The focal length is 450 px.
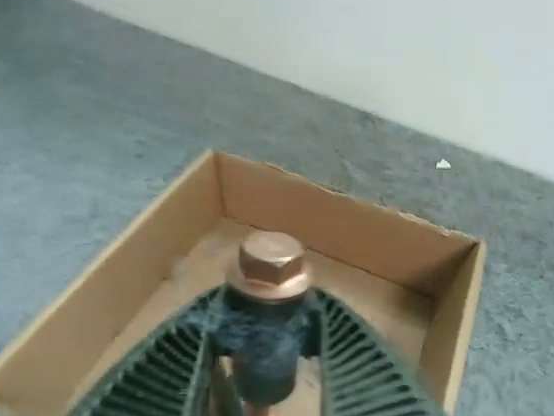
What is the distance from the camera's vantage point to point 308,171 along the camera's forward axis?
1.061 ft

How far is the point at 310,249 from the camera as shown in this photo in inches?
10.51

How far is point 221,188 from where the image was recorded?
0.883 ft

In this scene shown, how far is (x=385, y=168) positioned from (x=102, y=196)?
197 millimetres

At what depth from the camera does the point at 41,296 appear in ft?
0.798

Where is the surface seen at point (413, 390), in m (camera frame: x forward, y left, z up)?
(0.084, -0.025, -0.034)

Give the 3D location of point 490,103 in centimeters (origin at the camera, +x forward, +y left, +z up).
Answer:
(32.1, -15.2, 7.5)

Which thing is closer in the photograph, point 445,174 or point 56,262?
point 56,262

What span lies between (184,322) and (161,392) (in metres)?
0.020

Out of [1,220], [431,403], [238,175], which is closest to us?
[431,403]

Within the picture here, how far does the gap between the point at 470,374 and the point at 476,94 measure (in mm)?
200

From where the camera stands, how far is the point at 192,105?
15.04 inches

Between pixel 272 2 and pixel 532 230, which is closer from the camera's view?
pixel 532 230

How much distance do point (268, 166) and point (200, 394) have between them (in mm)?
167

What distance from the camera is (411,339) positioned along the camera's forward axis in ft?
0.748

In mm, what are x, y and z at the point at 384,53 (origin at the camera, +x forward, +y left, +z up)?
(344, -82, 118)

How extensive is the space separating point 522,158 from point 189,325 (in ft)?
1.013

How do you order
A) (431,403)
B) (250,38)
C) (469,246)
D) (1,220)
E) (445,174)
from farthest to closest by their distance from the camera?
(250,38)
(445,174)
(1,220)
(469,246)
(431,403)

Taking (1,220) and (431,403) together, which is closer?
(431,403)

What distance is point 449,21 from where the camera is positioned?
0.306 m

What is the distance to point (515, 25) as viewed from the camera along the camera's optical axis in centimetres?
28.5

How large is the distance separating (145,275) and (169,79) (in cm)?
23.7

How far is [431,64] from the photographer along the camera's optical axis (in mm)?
329
